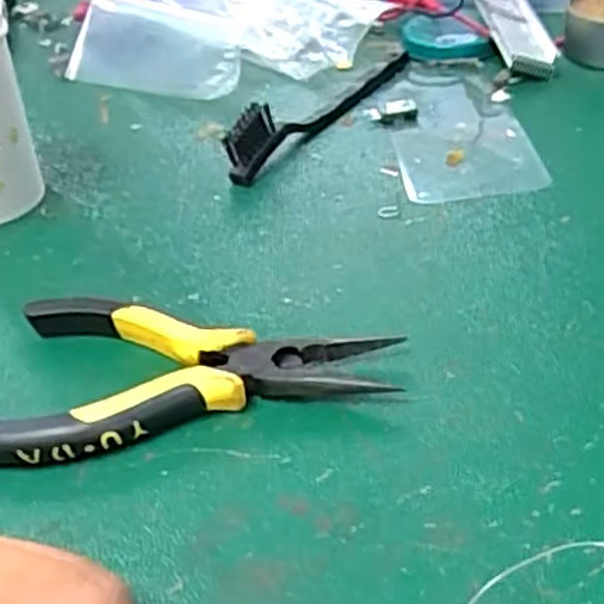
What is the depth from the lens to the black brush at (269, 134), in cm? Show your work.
Edges: (231, 181), (407, 51)
Actual span across the line of sight ~ 12.1 cm
Span in the image = sqrt((407 - 231)**2 + (181 - 51)**2) = 219 px
Focal length ~ 820 px
Distance from the camera = focal length * actual span / span in the image = 820 * 12.1 / 219 = 45.3 cm
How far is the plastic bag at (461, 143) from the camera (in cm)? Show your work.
Edges: (395, 155), (539, 155)
Actual span across the line of sight ~ 8.1 cm
Span in the image = 539 - 395 = 144 px
Distance from the camera = focal length * actual span / span in the image = 820 * 8.1 / 144 = 46.1 cm
